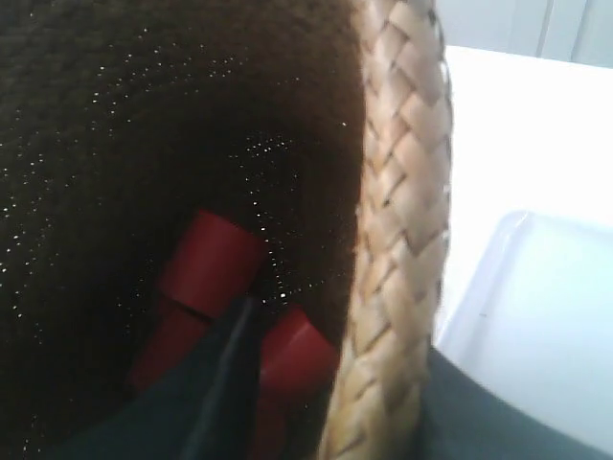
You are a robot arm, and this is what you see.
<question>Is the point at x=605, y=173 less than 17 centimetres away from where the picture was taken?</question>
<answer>no</answer>
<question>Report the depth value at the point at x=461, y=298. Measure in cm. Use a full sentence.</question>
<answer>The point at x=461, y=298 has a depth from the camera of 37.5 centimetres.</answer>
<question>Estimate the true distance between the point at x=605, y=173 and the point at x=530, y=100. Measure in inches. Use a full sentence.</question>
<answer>The direct distance between the point at x=605, y=173 and the point at x=530, y=100 works out to 4.8 inches.</answer>
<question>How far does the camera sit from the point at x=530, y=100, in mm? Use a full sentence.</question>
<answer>From the viewpoint of this photo, the point at x=530, y=100 is 514 millimetres away.</answer>
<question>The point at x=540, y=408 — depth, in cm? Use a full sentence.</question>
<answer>In this image, the depth of the point at x=540, y=408 is roughly 31.5 centimetres.</answer>
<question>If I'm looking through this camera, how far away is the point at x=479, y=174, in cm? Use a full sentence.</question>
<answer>In this image, the depth of the point at x=479, y=174 is roughly 45.7 centimetres.</answer>
